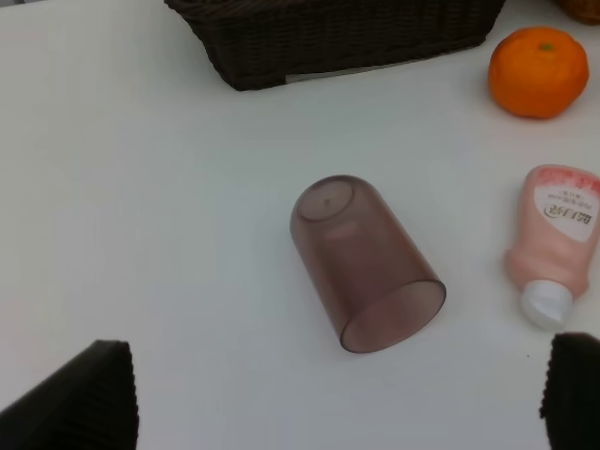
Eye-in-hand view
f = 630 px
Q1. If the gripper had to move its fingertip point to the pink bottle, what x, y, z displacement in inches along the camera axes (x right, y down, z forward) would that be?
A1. 5.5, -1.3, 10.0

